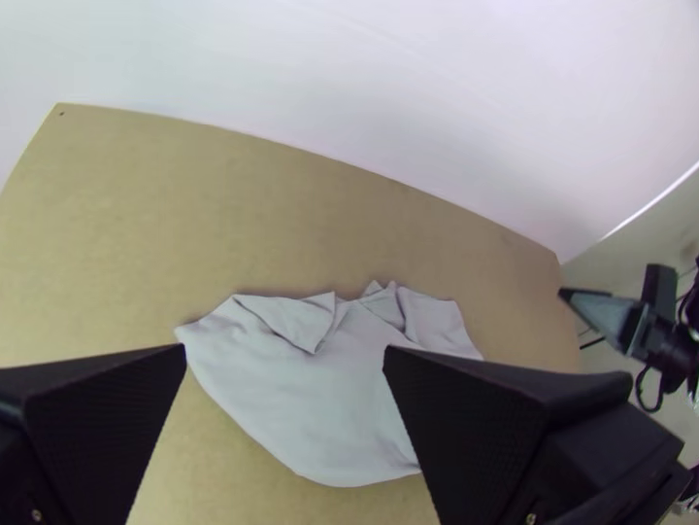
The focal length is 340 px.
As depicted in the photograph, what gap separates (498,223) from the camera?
2.416ft

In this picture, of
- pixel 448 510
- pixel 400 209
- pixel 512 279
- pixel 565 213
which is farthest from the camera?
pixel 565 213

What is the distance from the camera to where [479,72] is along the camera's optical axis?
0.413 m

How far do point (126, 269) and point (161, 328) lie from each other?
0.251ft

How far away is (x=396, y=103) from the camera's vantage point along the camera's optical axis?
462 mm

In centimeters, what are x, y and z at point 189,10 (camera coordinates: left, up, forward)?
(17.4, 31.0, 28.5)

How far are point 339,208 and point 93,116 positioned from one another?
1.312ft

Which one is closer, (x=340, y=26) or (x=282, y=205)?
(x=340, y=26)

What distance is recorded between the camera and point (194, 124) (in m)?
0.429

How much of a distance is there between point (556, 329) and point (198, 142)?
842mm

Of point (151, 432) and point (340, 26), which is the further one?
point (340, 26)

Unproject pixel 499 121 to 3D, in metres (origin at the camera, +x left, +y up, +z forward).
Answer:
(-0.266, 0.236, 0.497)

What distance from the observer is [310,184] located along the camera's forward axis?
0.483 meters

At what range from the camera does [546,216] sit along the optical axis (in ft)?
2.488

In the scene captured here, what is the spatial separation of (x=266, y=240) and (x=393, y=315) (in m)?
0.193

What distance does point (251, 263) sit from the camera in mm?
381

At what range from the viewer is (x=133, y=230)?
0.322 meters

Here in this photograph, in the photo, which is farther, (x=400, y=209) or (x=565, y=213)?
(x=565, y=213)

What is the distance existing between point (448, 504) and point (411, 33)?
1.524 ft

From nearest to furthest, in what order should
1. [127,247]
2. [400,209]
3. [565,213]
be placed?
[127,247]
[400,209]
[565,213]

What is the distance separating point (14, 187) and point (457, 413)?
490mm

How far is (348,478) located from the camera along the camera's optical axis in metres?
0.297

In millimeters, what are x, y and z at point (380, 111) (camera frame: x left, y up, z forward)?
(-54, 227, 473)
